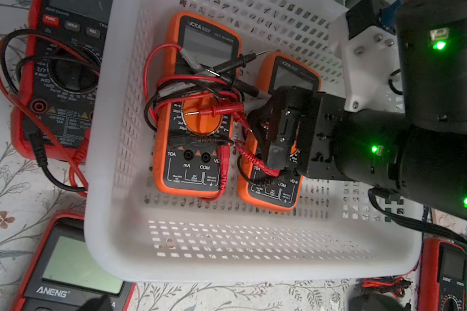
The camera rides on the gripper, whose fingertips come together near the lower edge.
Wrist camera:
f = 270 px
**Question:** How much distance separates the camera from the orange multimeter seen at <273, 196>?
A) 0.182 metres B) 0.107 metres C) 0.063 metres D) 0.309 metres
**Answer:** D

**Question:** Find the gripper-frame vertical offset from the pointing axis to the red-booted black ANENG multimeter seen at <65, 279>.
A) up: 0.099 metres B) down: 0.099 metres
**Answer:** B

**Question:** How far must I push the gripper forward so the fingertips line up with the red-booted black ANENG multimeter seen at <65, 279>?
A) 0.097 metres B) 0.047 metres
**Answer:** A

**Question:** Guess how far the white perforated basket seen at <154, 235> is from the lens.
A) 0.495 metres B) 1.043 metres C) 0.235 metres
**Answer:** C

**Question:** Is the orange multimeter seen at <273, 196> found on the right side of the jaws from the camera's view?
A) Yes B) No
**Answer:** A

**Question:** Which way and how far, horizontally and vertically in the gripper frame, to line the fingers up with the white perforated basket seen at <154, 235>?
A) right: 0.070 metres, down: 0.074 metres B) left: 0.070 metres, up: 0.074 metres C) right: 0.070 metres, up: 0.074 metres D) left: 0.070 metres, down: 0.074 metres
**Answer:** D

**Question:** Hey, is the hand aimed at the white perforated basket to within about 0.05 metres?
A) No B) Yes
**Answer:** A

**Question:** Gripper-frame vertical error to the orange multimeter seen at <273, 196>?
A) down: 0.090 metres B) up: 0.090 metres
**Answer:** A

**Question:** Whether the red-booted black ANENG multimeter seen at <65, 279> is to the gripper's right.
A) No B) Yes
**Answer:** A

